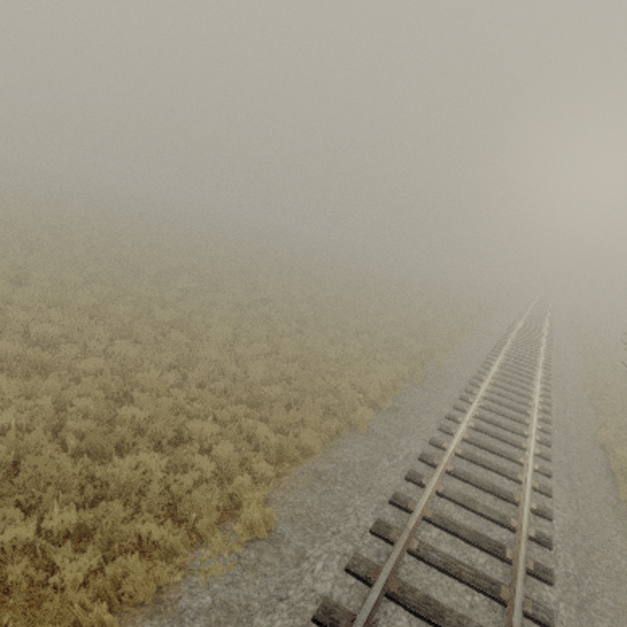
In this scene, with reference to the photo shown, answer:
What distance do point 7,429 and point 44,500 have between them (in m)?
2.56

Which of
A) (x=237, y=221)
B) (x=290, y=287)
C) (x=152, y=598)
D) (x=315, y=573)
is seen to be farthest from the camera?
(x=237, y=221)

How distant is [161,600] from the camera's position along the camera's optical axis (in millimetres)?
5823

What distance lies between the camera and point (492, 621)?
22.4ft

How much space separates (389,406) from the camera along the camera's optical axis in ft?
46.4

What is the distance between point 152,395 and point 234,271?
1771cm

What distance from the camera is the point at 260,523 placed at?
284 inches

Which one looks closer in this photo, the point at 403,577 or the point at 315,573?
the point at 315,573

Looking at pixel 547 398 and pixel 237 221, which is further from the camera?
pixel 237 221

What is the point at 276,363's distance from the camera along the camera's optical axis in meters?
15.1

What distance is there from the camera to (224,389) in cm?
1300

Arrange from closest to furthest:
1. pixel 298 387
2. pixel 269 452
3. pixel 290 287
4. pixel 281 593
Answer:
1. pixel 281 593
2. pixel 269 452
3. pixel 298 387
4. pixel 290 287

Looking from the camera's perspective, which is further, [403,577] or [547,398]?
[547,398]

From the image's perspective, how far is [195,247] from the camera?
34.0 meters

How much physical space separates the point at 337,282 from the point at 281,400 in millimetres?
23037

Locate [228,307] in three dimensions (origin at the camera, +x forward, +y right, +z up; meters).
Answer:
(19.79, -3.40, 0.25)

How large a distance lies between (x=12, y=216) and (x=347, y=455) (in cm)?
2369

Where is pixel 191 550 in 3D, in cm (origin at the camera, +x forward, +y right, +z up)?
(694, -170, -323)

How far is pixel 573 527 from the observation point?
1014 cm

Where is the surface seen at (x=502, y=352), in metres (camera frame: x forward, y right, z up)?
(23.72, 8.09, -1.68)

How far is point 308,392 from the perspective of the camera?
516 inches

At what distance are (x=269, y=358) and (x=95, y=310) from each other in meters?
5.41
